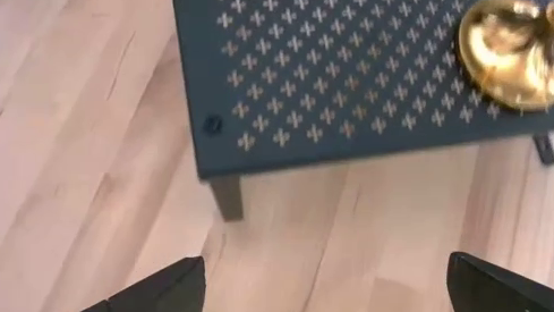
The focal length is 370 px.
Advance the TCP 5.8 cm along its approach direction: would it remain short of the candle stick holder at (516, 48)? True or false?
true
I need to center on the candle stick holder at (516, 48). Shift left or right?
right
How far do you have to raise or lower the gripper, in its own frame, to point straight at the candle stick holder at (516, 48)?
up 6.6 cm
